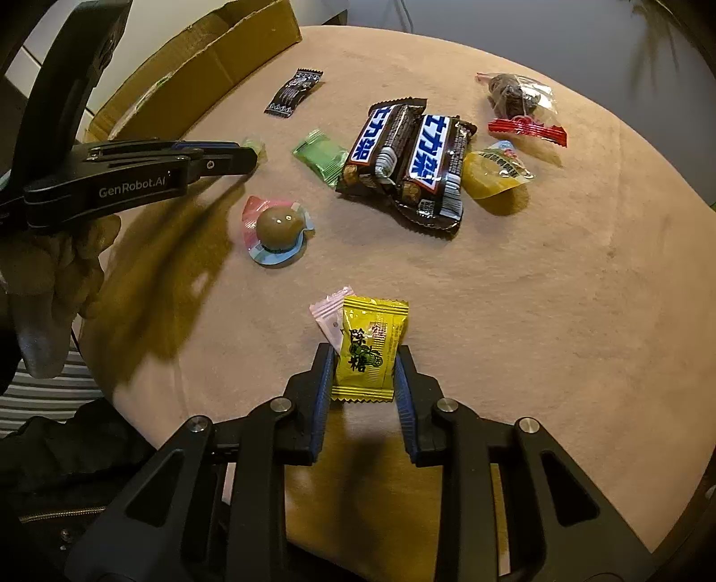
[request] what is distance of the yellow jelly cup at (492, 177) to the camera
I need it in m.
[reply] 0.126 metres
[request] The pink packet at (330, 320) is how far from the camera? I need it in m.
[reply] 0.131 metres
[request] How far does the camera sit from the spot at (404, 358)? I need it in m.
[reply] 0.108 metres
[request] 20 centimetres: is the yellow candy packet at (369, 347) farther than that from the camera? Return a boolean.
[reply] false
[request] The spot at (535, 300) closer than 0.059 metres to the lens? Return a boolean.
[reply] false
